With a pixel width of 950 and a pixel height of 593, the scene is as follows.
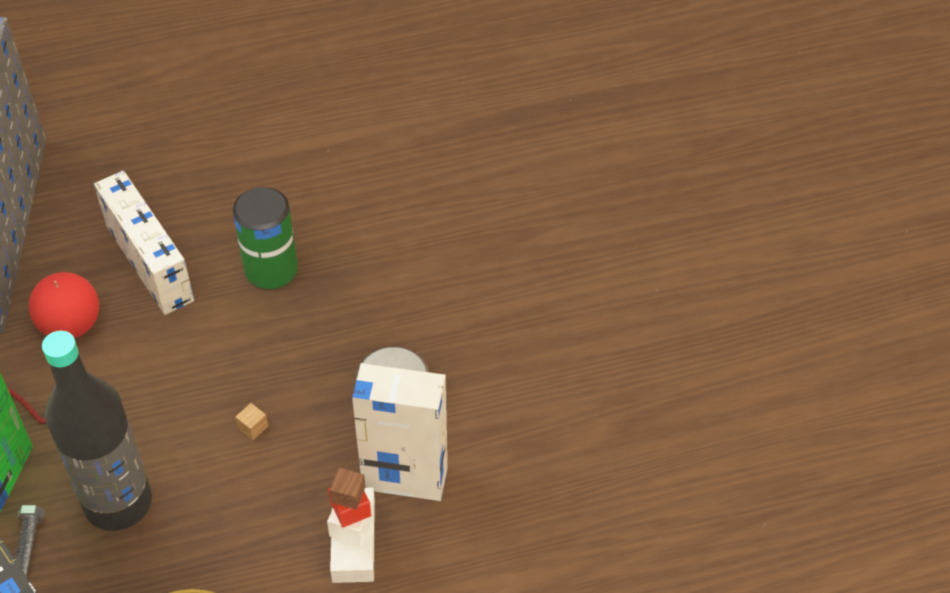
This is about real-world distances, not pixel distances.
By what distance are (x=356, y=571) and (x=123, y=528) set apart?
0.266 metres

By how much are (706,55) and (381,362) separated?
691 mm

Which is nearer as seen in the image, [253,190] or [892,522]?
[892,522]

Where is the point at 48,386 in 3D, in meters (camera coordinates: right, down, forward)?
(-0.496, 0.105, 1.749)

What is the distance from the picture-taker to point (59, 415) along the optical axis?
147.7cm

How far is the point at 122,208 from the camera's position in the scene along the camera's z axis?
1.804 meters

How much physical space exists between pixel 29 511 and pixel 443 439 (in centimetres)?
45.5

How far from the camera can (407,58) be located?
2077 millimetres

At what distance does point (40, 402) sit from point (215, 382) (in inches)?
7.93

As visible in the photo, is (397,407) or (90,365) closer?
(397,407)

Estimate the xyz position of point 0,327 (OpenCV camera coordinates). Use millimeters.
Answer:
(-564, 37, 1785)

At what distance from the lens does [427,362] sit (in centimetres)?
177.3

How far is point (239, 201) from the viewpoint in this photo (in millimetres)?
1761

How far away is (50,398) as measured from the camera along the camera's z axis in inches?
58.49

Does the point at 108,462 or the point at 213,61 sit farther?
the point at 213,61

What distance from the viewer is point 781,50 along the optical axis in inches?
82.37

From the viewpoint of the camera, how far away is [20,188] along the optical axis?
186.5 centimetres
